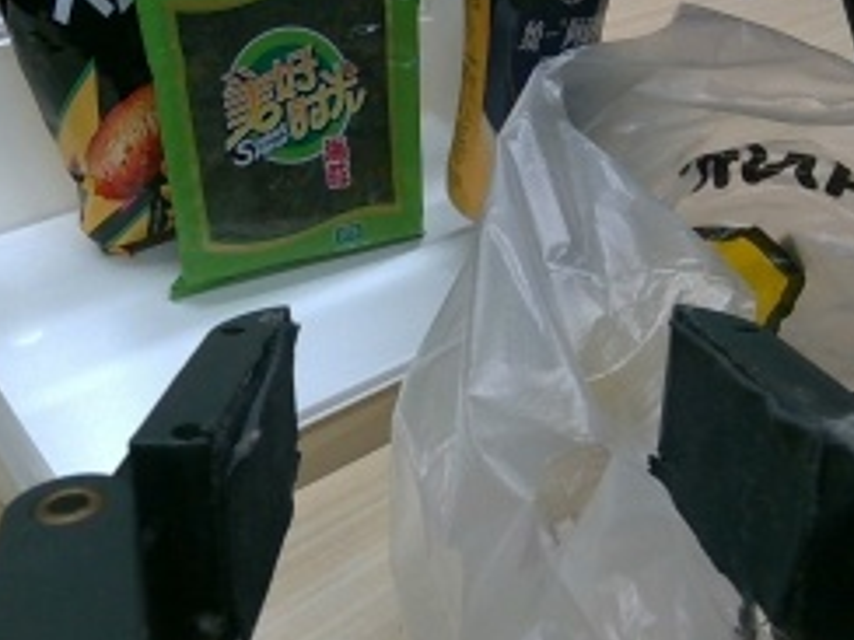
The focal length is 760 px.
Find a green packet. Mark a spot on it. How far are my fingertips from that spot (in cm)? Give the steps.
Where the fingertips would meet: at (483, 359), depth: about 11.4 cm
Green packet: at (274, 89), depth: about 28.2 cm
Forward = object depth - fingertip depth = 28.2 - 11.4 = 16.8 cm
Right of the fingertips: about -6.3 cm
Down from the fingertips: about -9.0 cm
Straight-line distance = sqrt(forward^2 + right^2 + down^2) = sqrt(16.8^2 + (-6.3)^2 + (-9.0)^2) = 20.1 cm
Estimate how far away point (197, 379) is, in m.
0.08
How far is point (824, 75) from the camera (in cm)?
24.1
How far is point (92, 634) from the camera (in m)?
0.05
